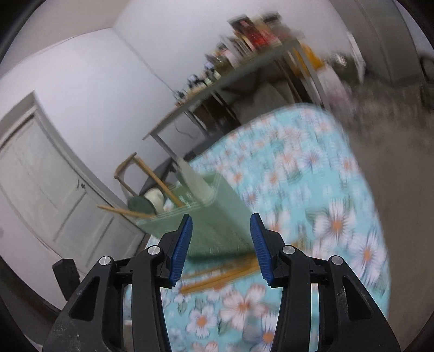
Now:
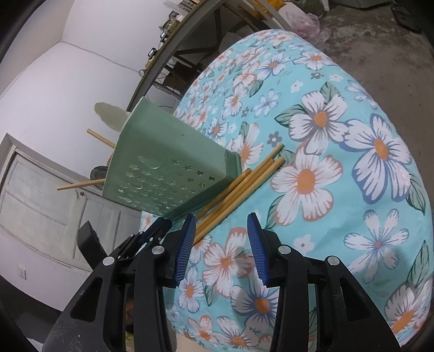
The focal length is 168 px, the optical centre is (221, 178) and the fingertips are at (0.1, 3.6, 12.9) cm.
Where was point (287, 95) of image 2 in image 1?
[318, 195]
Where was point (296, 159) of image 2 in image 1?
[313, 249]
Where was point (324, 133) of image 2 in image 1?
[336, 235]
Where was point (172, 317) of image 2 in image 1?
[173, 339]
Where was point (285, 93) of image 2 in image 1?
[317, 193]
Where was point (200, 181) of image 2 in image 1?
[230, 238]
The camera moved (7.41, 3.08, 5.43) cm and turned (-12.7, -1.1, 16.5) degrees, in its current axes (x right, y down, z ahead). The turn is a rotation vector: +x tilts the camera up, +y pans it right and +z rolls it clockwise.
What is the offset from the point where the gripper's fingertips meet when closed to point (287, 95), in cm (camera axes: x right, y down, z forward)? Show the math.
In image 1: (318, 195)
Lens distortion: too large to triangulate
Depth ≈ 16.9 cm
Right of the camera ≈ 7.7 cm
Down from the camera ≈ -9.8 cm
Offset = (right, down, depth) - fingertips = (7.7, -9.8, 16.9) - (0.1, 3.6, 12.9) = (7.6, -13.4, 4.0) cm
If I closed now, would that point be between the fingertips? no
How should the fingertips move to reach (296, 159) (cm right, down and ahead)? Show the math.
In image 1: (313, 249)
Lens distortion: too large to triangulate
Depth ≈ 13.9 cm
Right of the camera ≈ 6.7 cm
Down from the camera ≈ -1.7 cm
Offset = (right, down, depth) - fingertips = (6.7, -1.7, 13.9) - (0.1, 3.6, 12.9) = (6.6, -5.3, 1.0) cm
If I closed now, would that point be between the fingertips? no
